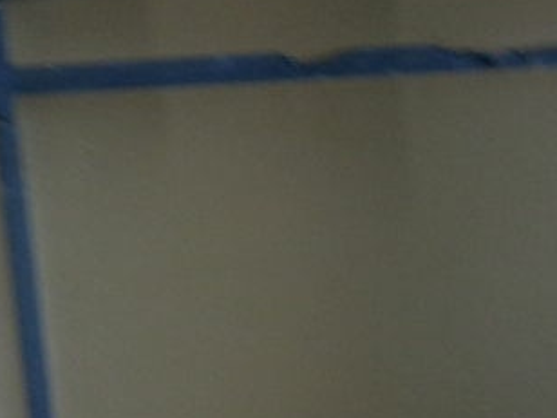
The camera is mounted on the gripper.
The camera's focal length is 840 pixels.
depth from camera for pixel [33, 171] Estimated at 314 mm.
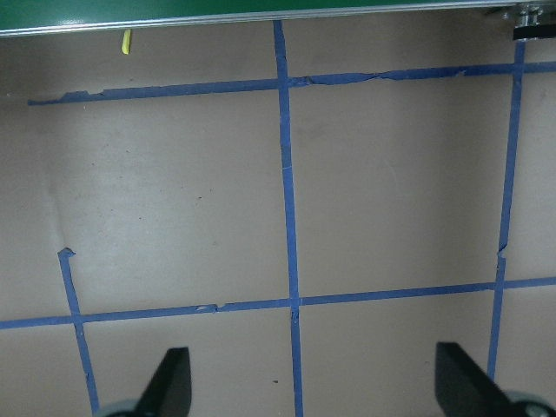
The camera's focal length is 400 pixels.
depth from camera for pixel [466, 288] Estimated at 466 mm.
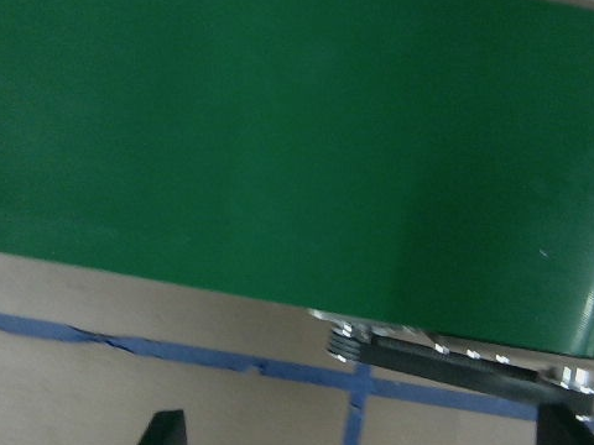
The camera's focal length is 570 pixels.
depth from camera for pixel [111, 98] Estimated at 248 mm.
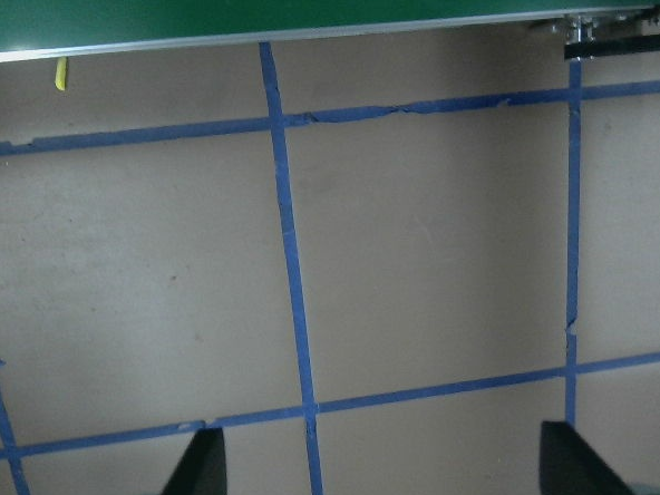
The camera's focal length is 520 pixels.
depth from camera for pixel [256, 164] Estimated at 394 mm.
